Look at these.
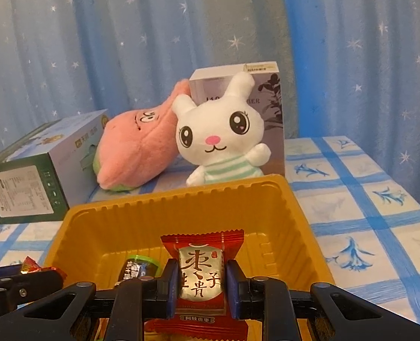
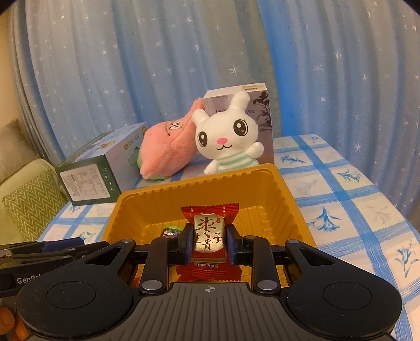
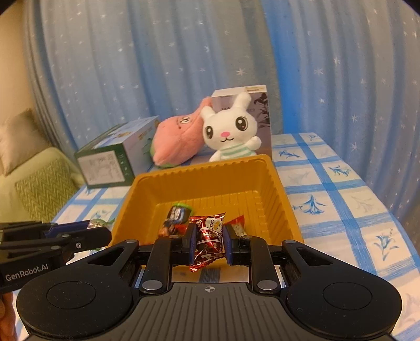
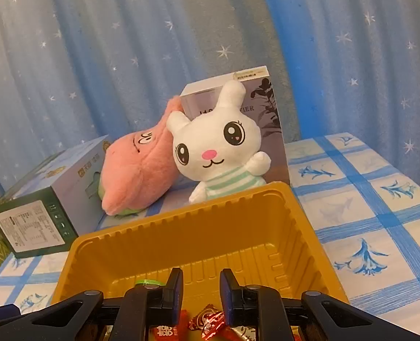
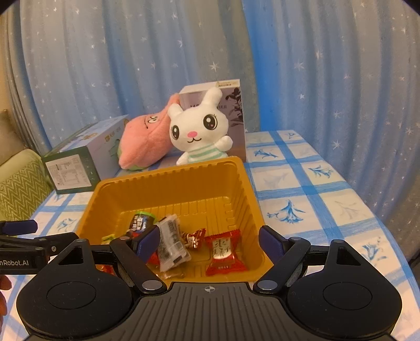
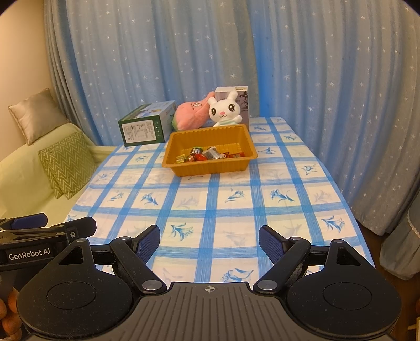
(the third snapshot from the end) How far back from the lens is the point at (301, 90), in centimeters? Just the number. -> 58
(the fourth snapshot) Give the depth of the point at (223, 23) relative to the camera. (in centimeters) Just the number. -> 49
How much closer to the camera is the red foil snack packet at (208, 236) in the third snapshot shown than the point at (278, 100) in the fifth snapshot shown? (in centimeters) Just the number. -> 45
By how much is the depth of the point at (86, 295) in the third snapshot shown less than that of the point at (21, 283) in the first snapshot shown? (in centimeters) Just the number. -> 8
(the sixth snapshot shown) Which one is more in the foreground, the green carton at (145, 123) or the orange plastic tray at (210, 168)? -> orange plastic tray
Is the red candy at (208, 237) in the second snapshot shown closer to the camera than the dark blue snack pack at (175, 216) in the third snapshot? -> Yes
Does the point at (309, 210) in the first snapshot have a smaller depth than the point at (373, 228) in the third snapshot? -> No
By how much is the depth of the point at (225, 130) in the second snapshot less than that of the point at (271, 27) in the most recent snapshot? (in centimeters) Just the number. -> 35
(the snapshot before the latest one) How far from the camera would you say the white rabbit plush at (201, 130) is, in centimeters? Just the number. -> 35
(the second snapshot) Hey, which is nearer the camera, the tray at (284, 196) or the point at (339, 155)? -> tray at (284, 196)
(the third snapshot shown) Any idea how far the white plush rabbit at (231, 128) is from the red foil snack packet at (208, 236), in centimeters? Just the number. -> 30
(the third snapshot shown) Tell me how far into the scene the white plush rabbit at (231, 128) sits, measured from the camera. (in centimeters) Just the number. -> 39
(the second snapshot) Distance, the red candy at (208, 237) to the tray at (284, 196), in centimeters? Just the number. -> 16
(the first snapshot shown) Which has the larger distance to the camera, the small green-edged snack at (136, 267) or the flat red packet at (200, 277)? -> small green-edged snack
